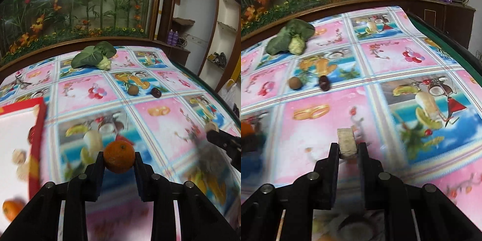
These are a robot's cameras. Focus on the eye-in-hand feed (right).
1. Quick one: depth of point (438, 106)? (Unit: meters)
Looks like 0.169 m.
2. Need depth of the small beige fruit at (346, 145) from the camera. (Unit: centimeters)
Its depth is about 11.6 cm.
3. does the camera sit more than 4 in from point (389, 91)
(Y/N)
Y
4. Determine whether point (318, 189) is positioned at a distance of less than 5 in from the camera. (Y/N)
Y
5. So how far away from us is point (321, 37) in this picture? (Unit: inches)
Approximately 13.2 in.
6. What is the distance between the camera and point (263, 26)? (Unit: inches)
It's roughly 32.2 in from the lens.
